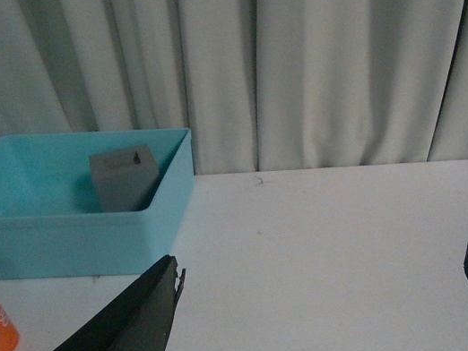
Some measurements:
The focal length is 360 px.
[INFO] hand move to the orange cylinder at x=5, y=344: left: 282 millimeters, then down: 253 millimeters, then forward: 147 millimeters
